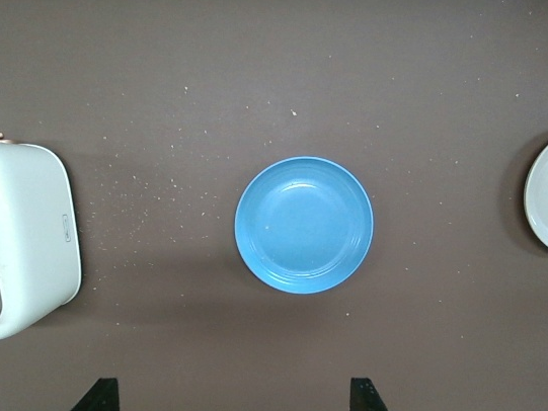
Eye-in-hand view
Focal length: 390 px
[request] Would lifting the toaster straight up in the picture leave it on the right side of the image?
[reply] No
[request] Which direction in the camera image, right or left, would you advise sending the gripper so it ends up farther from the toaster?
[reply] Right
